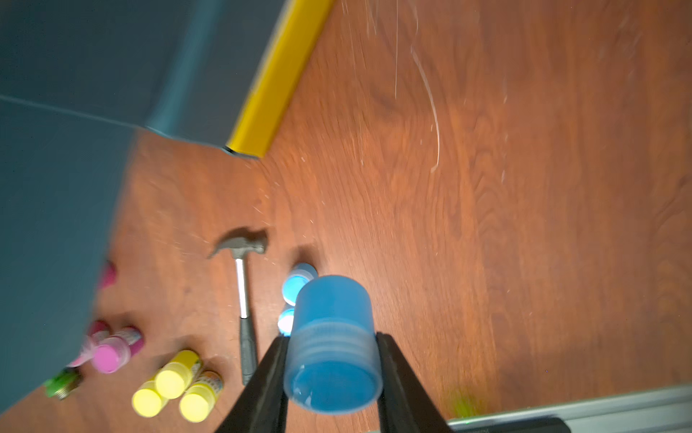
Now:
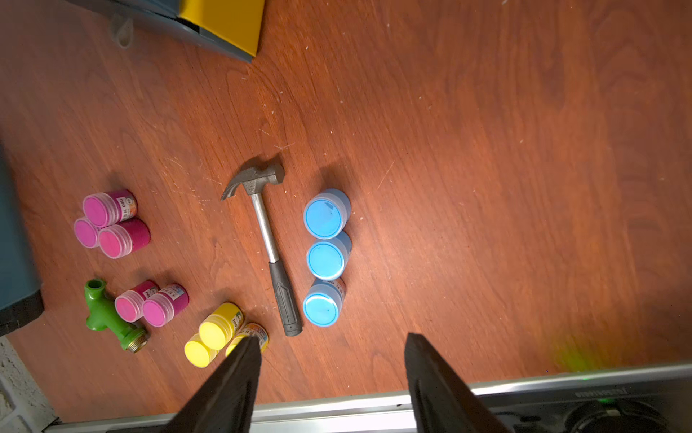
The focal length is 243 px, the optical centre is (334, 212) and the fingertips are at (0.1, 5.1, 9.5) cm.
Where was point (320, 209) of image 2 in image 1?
[296, 283]
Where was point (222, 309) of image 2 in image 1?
[182, 357]
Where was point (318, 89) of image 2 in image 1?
[307, 189]
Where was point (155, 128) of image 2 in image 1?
[151, 183]
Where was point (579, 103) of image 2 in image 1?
[468, 238]
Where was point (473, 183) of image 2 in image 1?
[406, 276]
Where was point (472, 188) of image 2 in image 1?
[405, 279]
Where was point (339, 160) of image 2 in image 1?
[314, 243]
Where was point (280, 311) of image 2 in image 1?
[242, 362]
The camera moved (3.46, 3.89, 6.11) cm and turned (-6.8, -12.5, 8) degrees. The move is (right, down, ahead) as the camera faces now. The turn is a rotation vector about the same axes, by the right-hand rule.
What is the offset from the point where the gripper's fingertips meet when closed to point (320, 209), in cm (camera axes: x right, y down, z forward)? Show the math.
In image 1: (296, 283)
Lens distortion: small, but non-square pixels can throw off triangulation
Depth ≈ 18.6 cm
Right of the camera = (x - centre x) · depth / focal length = (320 - 334) · 18.6 / 243 = -1.1 cm
Down from the camera = (y - centre y) · depth / focal length = (209 - 212) · 18.6 / 243 = -0.2 cm
Offset = (right, down, depth) - fingertips = (-1.1, -0.2, 18.6) - (0.1, 5.1, 9.5) = (-1.2, -5.3, 9.1) cm
Between the fingers? no
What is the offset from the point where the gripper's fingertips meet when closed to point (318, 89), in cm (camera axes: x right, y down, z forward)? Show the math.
In image 1: (307, 189)
Lens distortion: small, but non-square pixels can throw off triangulation
Depth ≈ 19.5 cm
Right of the camera ≈ -1.2 cm
Down from the camera ≈ -9.2 cm
Offset = (right, down, depth) - fingertips = (-1.2, -9.2, 19.5) - (0.1, 5.1, 9.5) = (-1.3, -14.3, 10.0) cm
Between the fingers? no
